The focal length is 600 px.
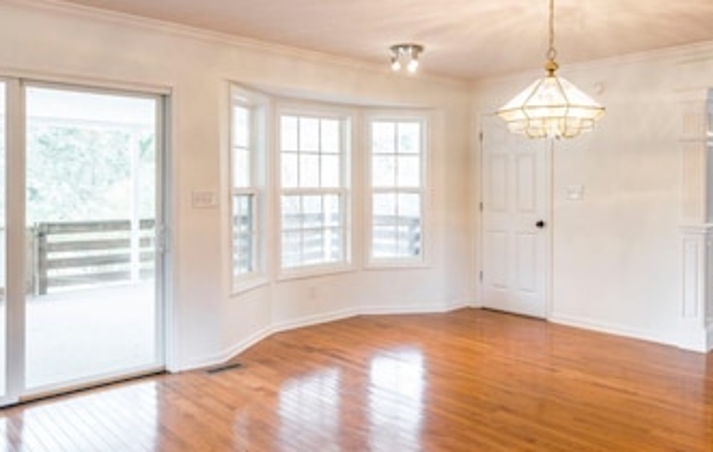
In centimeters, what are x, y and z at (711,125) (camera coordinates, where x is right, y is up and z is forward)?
(297, 84, 460)

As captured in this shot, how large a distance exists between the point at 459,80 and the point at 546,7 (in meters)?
2.58

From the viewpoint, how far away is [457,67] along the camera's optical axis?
565cm

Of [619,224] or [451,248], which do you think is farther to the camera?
[451,248]

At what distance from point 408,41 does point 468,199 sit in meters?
2.30

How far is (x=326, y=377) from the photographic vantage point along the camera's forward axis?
4.32 meters

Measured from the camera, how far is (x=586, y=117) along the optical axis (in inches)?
128

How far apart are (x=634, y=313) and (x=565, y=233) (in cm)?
98

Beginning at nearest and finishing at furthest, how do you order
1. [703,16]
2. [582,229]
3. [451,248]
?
[703,16] < [582,229] < [451,248]

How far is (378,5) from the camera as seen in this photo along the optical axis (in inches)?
148

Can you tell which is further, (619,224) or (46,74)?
(619,224)

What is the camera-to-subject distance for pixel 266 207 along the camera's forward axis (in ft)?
18.3

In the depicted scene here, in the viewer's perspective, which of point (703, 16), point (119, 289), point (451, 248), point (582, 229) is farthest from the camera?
point (451, 248)

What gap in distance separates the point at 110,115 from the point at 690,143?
4.44m

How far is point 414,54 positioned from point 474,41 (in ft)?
1.68

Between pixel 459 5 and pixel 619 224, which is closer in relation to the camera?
pixel 459 5

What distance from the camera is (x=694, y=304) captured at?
459 centimetres

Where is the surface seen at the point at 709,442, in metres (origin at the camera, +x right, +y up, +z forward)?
(1.87, -1.14, 2.97)

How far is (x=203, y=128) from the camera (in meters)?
4.64

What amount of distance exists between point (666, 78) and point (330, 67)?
293cm

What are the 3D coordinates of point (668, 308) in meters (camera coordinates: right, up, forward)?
(2.67, -0.70, 4.79)

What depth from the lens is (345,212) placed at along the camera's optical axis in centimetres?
620

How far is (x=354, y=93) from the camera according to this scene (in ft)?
18.4
